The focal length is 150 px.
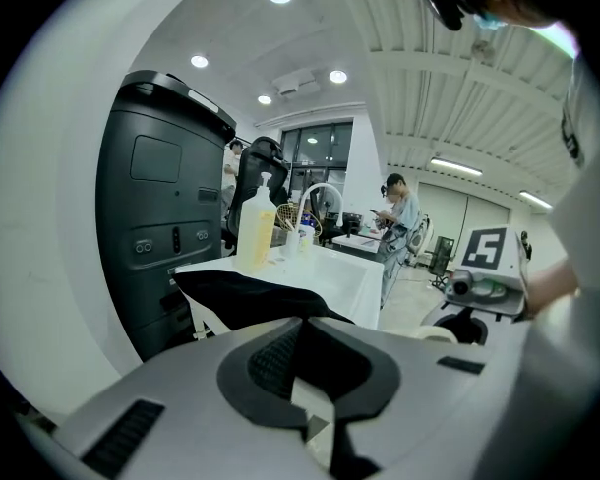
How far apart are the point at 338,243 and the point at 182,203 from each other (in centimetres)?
121.9

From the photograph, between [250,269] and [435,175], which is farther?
[435,175]

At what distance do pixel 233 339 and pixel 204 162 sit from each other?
62.3 centimetres

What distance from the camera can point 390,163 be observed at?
385.5 centimetres

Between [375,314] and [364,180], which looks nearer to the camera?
[375,314]

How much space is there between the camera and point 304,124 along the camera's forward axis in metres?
5.181

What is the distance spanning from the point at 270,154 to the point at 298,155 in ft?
18.625

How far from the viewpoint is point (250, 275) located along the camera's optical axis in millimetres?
445

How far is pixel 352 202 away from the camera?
4376mm

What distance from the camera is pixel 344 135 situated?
15.345 ft

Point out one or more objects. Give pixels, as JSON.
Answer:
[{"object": "black cloth bag", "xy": [246, 292]}, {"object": "person", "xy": [397, 214]}]

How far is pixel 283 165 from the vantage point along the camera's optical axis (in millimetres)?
1106

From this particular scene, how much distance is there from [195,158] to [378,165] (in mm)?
4790

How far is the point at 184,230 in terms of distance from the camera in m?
0.454

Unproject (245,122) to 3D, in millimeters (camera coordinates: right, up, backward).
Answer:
(-2386, 5129, -5319)

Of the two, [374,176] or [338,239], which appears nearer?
[338,239]

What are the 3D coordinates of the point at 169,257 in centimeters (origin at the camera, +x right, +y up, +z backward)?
(-43.9, -5.5, -40.7)

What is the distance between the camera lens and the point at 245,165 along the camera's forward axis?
2.786ft
